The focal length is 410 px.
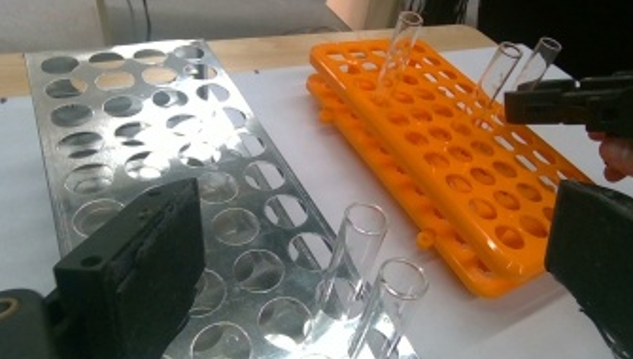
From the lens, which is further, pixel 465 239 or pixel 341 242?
pixel 465 239

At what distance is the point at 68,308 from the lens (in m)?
0.062

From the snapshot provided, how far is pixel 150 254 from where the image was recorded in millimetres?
70

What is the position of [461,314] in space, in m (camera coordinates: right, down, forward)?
(0.088, 0.082, 0.241)

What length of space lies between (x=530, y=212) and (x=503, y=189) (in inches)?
0.83

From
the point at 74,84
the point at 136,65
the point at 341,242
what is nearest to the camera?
the point at 341,242

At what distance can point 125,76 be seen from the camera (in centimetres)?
23.1

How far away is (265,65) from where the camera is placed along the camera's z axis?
44.3 centimetres

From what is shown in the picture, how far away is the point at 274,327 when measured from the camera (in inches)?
5.55

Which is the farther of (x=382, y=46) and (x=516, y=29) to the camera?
(x=516, y=29)

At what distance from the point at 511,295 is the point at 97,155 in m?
0.250

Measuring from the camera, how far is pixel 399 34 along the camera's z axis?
10.15 inches

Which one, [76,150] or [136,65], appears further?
[136,65]

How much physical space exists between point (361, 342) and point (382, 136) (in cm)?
16.8

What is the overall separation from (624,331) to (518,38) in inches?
56.24

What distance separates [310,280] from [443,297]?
0.414 feet

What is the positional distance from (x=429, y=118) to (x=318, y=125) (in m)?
0.094

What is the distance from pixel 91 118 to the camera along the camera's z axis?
0.665ft

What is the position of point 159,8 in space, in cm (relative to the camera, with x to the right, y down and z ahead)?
(-74.0, -80.8, 197.7)

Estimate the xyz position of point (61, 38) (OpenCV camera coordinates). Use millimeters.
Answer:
(-1000, -552, 1646)

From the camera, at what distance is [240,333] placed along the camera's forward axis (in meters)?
0.137

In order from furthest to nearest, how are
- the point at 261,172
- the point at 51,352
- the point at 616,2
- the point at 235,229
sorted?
the point at 616,2 > the point at 261,172 > the point at 235,229 > the point at 51,352

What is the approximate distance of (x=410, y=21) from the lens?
25.8 cm
